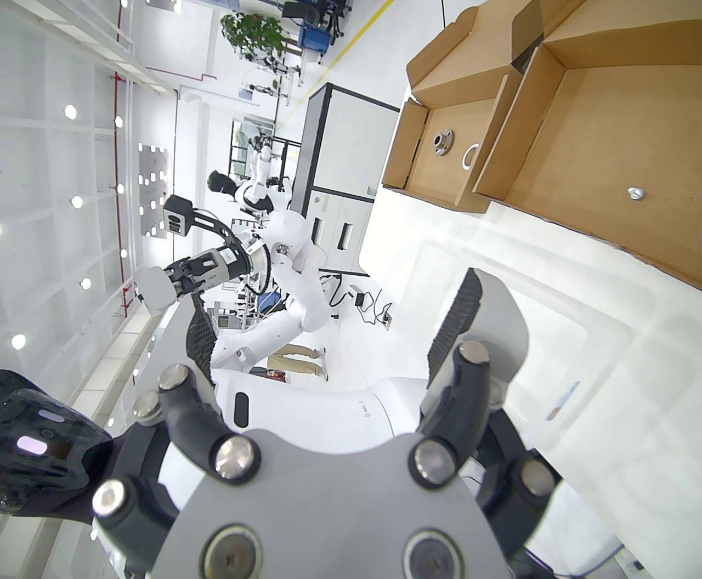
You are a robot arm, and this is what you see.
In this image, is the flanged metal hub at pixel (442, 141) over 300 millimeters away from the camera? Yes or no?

Yes

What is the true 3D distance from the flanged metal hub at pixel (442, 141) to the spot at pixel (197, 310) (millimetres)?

645 millimeters

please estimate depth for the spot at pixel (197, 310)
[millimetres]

106 millimeters

